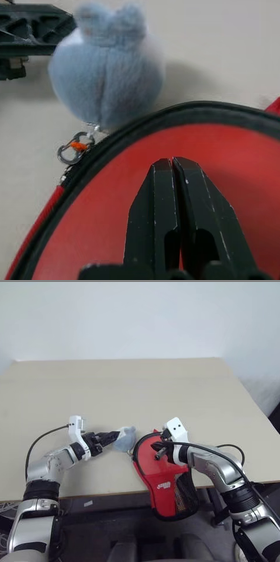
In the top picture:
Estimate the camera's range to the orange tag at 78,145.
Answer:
13.3 centimetres
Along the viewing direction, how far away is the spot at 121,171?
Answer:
12.6 centimetres
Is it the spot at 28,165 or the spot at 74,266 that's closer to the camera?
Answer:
the spot at 74,266
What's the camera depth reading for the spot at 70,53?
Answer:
12.2 centimetres
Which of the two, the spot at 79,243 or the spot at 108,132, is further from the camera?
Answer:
the spot at 108,132
